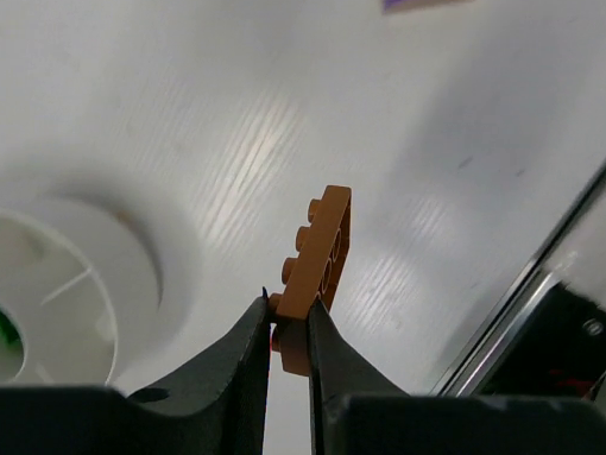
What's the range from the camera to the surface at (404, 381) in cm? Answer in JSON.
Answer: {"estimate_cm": 37.8}
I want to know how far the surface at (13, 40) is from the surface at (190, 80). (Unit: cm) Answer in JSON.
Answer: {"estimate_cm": 13.7}
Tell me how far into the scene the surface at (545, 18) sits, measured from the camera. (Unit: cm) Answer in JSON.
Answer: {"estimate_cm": 31.6}
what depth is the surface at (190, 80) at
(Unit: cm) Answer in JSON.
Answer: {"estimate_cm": 34.6}
